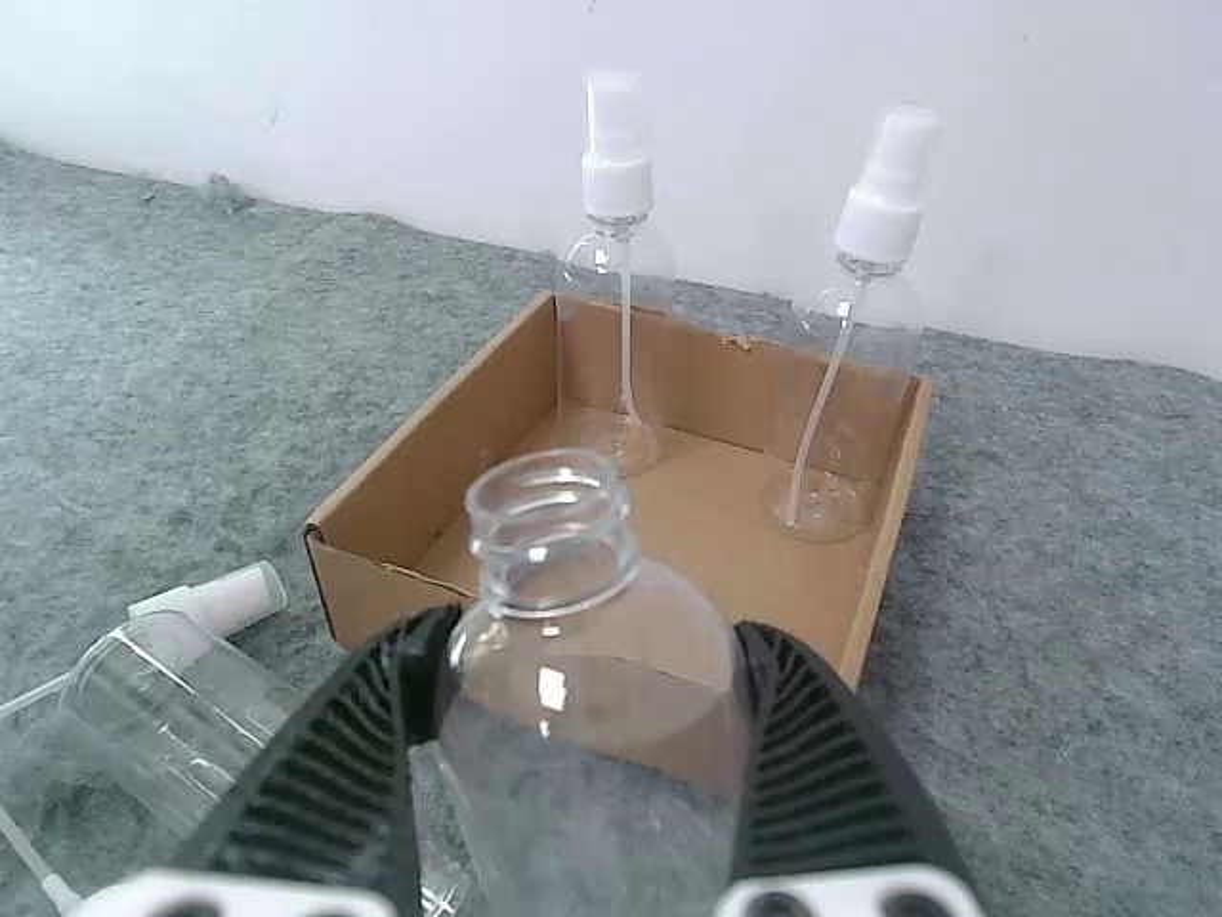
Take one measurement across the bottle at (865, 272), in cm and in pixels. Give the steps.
Real size ~ 14.2 cm
Edges: (813, 541), (897, 108)
Size in pixels = sqrt((897 - 813)**2 + (541 - 108)**2) = 441 px
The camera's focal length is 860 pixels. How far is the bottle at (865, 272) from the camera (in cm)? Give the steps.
Depth = focal length * real size / size in pixels = 860 * 14.2 / 441 = 27.7 cm
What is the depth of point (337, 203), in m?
0.50
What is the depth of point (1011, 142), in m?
0.37
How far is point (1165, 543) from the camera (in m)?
0.29
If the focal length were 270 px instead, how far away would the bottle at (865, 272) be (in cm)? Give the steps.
Depth = focal length * real size / size in pixels = 270 * 14.2 / 441 = 8.7 cm
